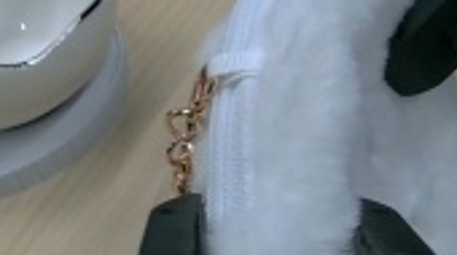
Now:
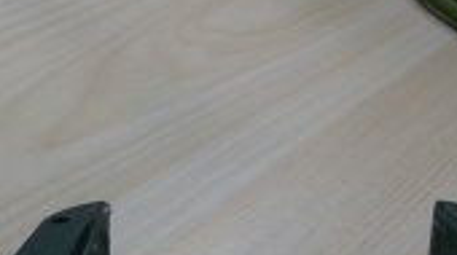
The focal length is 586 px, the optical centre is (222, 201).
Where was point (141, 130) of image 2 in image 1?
out of view
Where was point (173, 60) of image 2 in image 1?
out of view
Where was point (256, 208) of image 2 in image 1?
out of view
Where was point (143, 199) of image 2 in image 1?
out of view
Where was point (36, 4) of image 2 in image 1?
out of view
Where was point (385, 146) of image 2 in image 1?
out of view
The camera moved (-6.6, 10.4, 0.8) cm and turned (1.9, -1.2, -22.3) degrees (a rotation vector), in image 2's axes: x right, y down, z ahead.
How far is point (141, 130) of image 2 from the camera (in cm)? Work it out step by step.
In image 1: out of view, so can't triangulate
Estimated depth ≈ 20.2 cm
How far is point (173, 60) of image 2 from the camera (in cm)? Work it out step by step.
In image 1: out of view, so can't triangulate
Estimated depth ≈ 22.6 cm
